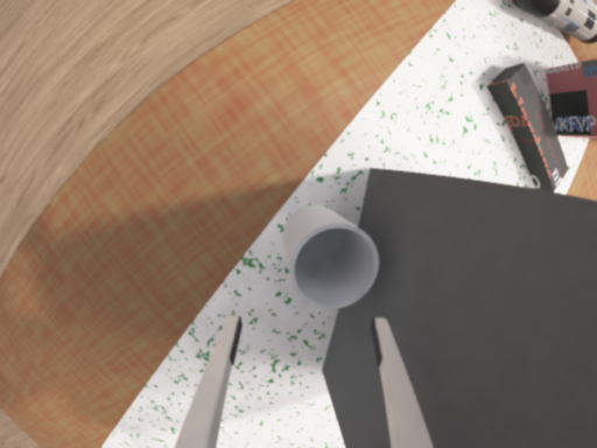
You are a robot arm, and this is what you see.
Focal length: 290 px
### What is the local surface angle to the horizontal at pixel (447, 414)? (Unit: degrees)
90 degrees

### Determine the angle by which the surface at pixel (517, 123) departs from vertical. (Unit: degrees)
0 degrees

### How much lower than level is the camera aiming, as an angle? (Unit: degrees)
76 degrees

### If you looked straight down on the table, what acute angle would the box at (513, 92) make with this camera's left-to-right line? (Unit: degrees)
49 degrees

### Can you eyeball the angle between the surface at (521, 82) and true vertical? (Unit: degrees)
90 degrees

